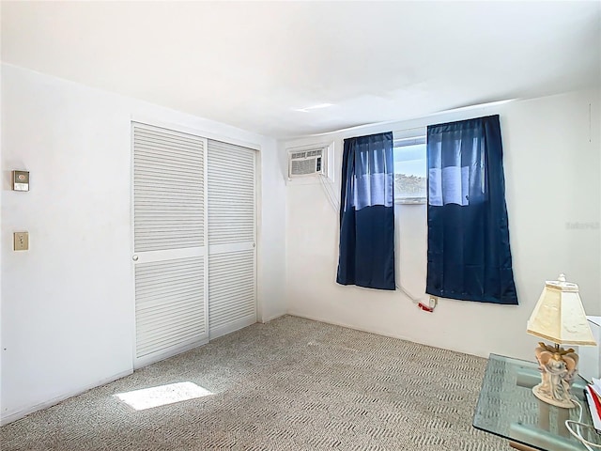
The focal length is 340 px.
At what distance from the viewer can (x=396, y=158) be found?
350 centimetres

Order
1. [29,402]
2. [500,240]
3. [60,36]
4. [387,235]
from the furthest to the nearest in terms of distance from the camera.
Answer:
1. [387,235]
2. [500,240]
3. [29,402]
4. [60,36]

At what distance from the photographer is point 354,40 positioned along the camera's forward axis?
1806 millimetres

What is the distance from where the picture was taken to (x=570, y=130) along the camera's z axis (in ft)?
8.69

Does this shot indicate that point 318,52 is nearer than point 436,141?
Yes

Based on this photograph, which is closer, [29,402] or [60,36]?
[60,36]

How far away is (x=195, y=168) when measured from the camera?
328 cm

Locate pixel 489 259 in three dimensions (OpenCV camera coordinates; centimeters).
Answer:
(166, 30, 294)

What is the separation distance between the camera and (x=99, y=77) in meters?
2.29

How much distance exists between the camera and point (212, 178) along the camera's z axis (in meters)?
3.49

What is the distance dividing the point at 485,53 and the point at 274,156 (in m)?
2.68

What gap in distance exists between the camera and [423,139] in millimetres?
3330

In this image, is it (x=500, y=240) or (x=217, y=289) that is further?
(x=217, y=289)

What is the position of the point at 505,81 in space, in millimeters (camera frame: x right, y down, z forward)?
(1453, -1021, 2381)

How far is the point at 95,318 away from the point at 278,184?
2.48m

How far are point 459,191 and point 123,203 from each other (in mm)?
2898

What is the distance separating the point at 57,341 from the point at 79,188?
3.53ft

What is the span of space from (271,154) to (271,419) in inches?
117

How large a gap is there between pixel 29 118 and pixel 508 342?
13.2 feet

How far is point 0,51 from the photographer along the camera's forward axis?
1.93 metres

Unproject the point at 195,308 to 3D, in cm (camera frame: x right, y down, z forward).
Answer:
(-103, 82, 331)

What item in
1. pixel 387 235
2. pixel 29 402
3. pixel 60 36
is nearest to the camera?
pixel 60 36

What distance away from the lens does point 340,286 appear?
3.95m
